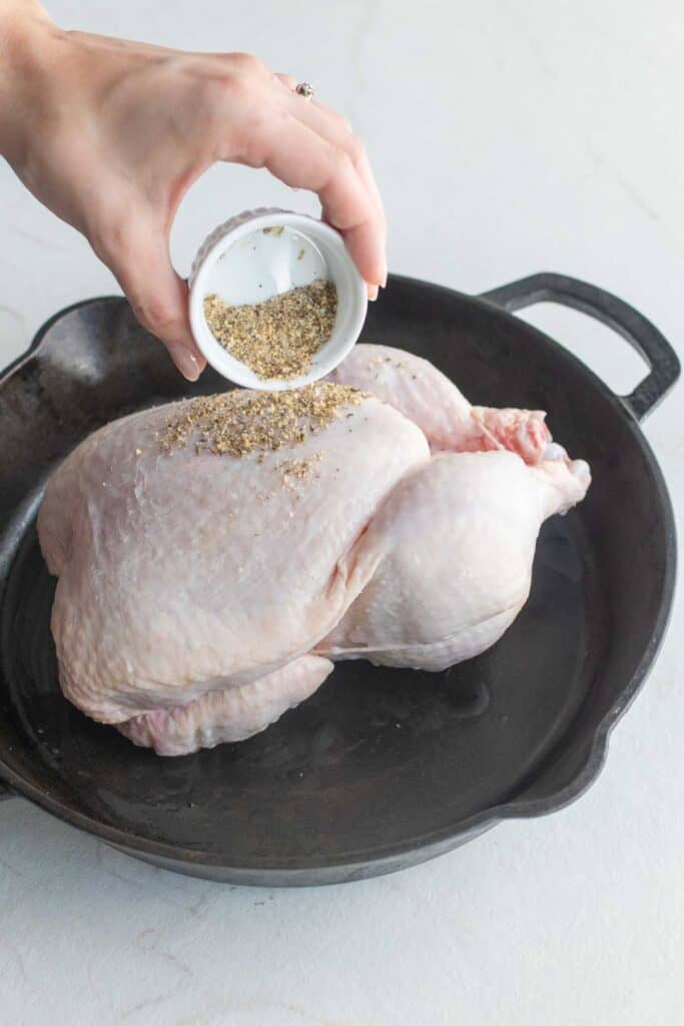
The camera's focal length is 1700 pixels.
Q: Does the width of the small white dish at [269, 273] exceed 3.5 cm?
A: yes
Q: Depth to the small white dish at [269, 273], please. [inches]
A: 25.6
